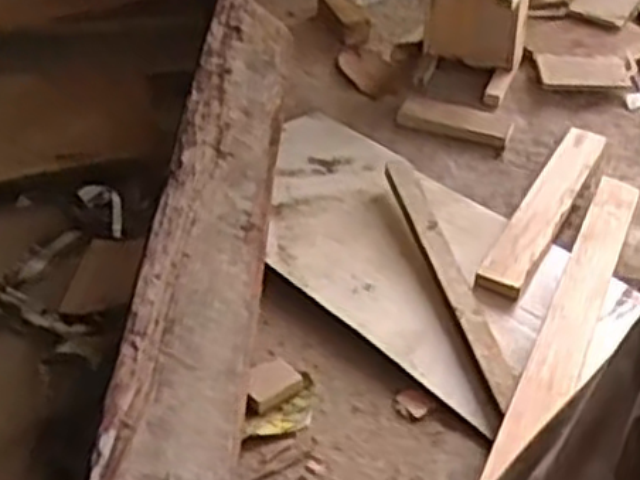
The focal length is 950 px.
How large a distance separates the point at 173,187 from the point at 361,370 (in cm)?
26.3

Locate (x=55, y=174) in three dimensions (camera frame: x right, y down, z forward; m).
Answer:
(-0.307, -0.076, 1.143)

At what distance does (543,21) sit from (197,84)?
2.011ft

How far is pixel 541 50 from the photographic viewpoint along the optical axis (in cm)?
139.7

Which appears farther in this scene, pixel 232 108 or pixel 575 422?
pixel 232 108

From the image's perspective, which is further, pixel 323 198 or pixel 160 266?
pixel 323 198

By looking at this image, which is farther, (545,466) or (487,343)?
(487,343)

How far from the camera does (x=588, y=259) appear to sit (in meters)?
1.05

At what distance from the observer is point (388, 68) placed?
4.550 ft

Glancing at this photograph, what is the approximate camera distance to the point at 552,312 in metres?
0.97

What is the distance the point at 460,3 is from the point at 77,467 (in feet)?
2.66

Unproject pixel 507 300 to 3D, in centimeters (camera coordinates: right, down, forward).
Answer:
(20.3, 6.6, 102.0)

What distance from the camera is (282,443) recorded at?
2.957ft

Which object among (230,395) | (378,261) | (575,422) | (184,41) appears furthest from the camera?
(184,41)

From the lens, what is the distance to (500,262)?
1.03 meters

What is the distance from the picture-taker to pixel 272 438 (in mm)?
905

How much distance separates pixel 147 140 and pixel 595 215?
21.57 inches

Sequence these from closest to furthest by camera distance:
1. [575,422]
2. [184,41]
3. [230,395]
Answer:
[575,422] → [230,395] → [184,41]

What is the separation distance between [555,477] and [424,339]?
418 millimetres

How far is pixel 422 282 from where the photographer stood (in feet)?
3.39

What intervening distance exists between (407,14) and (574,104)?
311 millimetres

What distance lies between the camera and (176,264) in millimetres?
882

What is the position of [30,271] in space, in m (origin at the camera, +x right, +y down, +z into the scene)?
(-0.318, 0.034, 1.081)
